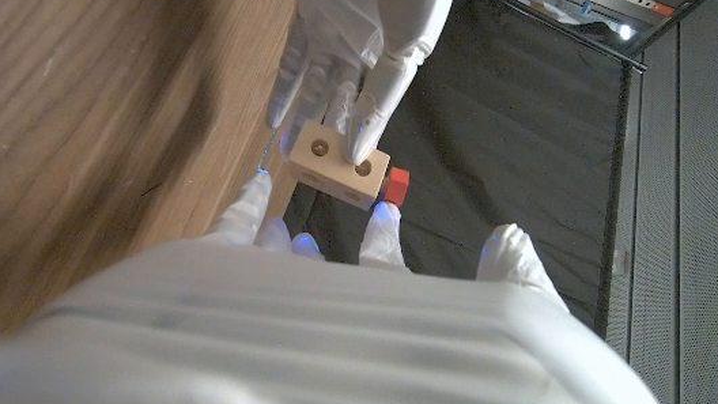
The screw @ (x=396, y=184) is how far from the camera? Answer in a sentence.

The screw @ (x=396, y=184) lies at roughly 19.6 cm from the camera.

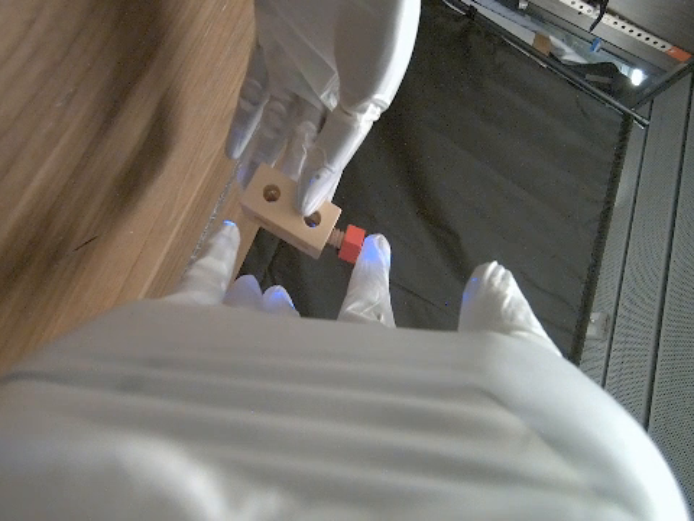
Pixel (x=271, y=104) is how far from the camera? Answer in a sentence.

Pixel (x=271, y=104) lies at roughly 23.8 cm from the camera.

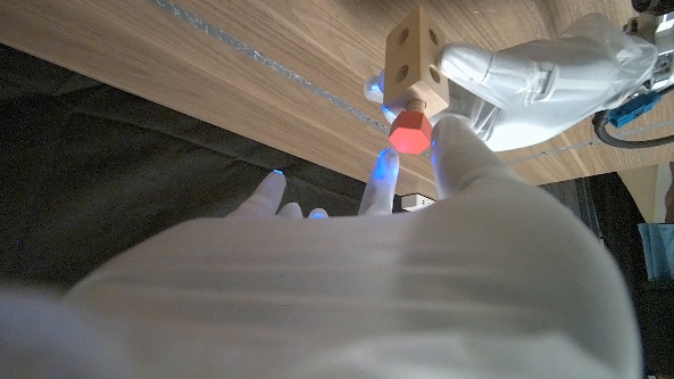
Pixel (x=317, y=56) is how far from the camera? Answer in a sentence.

Pixel (x=317, y=56) lies at roughly 37.3 cm from the camera.

